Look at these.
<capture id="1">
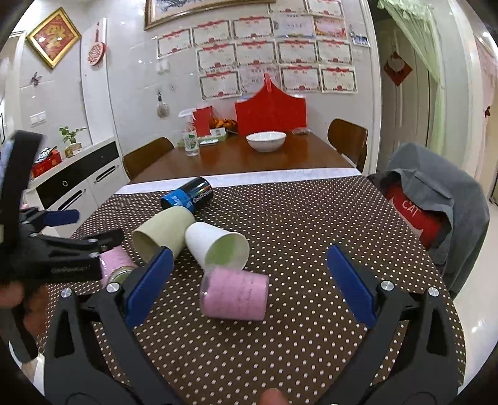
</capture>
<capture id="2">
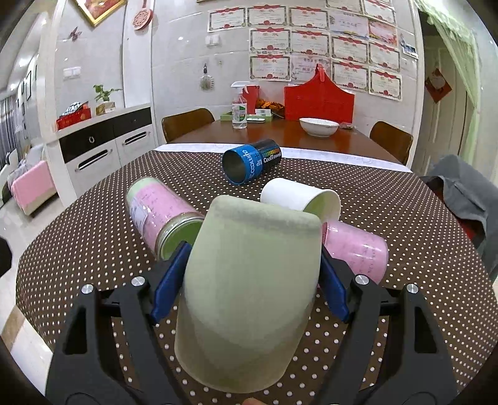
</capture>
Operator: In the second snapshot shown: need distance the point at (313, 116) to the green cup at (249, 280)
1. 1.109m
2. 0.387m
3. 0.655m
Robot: 1
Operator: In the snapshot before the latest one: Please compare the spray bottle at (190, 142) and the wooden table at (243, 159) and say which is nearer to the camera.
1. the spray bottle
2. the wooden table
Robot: 2
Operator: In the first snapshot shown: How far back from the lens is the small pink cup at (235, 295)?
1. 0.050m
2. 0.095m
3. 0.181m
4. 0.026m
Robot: 3
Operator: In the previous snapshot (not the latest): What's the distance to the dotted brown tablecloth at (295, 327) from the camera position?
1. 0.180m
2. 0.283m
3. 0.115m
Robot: 1
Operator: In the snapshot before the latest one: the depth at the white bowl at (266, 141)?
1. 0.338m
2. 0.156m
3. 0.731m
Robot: 3
